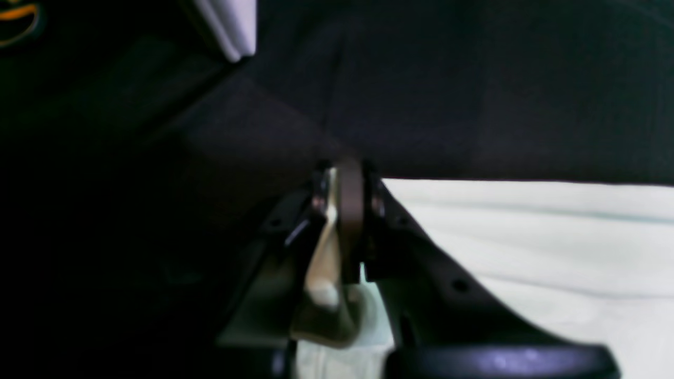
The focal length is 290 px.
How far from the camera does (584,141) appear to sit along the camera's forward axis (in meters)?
0.213

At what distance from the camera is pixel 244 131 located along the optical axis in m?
0.213

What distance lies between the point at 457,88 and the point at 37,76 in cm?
32.2

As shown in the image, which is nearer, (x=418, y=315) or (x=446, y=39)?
(x=418, y=315)

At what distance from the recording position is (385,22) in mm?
217

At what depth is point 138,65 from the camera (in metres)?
0.215

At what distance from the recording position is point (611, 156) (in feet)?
0.695

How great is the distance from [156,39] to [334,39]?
13.6cm

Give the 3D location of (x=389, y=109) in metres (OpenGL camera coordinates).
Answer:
(0.035, 0.062, -0.214)

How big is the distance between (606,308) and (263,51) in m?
0.279

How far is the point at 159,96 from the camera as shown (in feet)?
0.703

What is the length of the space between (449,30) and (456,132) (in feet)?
0.259

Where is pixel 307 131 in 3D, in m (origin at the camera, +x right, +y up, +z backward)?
(-0.026, 0.045, -0.213)

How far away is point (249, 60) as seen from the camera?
0.707 feet

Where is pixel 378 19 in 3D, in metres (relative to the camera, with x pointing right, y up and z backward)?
(0.028, 0.131, -0.217)

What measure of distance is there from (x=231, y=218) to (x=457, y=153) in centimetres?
17.4

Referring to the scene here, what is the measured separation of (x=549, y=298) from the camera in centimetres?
16.4

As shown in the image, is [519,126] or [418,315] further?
[519,126]

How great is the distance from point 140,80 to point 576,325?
0.333 metres

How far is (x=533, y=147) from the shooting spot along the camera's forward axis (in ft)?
0.698
